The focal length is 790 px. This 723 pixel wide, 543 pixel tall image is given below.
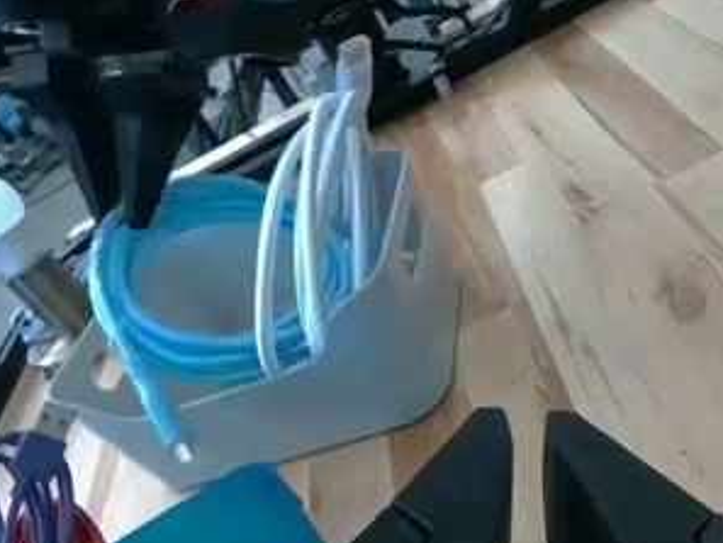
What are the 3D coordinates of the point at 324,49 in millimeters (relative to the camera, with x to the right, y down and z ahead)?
(-28, -187, 692)

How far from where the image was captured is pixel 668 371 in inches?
12.42

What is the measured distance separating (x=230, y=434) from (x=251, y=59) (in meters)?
0.176

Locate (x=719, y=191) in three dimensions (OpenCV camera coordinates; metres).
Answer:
(0.185, -0.042, 0.391)

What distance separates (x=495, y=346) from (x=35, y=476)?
0.690ft

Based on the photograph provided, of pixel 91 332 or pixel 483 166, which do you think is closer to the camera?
pixel 91 332

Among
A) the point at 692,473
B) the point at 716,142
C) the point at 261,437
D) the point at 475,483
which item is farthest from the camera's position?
the point at 716,142

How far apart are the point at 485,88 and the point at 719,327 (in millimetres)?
395

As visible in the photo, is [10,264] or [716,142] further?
[10,264]

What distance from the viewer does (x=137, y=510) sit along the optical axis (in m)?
0.443

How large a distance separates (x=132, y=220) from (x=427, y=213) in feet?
0.486

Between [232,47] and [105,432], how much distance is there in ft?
0.633

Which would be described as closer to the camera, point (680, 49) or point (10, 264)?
point (680, 49)

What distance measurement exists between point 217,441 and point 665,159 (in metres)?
0.290

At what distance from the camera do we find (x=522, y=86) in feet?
2.061

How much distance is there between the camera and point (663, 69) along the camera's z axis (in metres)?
0.529

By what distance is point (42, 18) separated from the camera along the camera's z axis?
14.03 inches

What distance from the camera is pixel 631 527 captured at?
0.226ft

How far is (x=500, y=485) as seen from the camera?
0.080 meters

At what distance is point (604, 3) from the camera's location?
682 millimetres

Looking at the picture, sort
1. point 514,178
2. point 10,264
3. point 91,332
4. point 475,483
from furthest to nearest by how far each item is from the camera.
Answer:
point 10,264 > point 514,178 > point 91,332 > point 475,483

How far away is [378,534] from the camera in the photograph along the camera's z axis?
0.230ft

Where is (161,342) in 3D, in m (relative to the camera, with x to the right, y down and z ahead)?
(-0.088, 0.032, 0.365)
